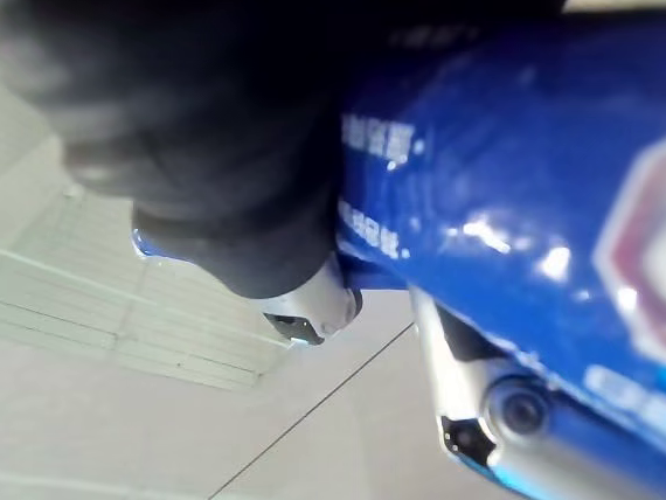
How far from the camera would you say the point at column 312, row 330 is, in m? roughly 0.105 m
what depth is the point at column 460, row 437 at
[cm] roughly 6.7 cm
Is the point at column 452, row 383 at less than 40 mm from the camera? no
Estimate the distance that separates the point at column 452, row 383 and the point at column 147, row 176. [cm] roughly 6.8 cm
